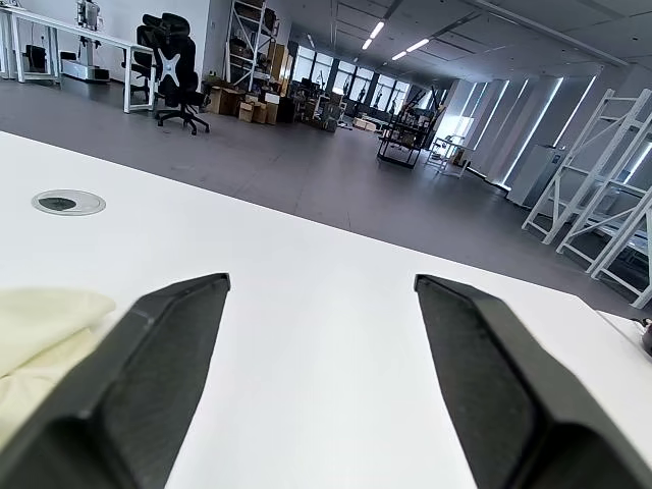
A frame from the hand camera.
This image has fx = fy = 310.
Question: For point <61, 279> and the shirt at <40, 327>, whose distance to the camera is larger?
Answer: point <61, 279>

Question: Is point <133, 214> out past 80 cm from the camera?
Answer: no

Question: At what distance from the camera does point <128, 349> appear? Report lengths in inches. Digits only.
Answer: 2.2

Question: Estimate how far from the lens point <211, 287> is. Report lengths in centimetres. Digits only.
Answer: 8.9

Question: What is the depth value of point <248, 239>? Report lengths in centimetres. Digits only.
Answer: 35.7

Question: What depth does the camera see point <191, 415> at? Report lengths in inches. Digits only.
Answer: 3.1

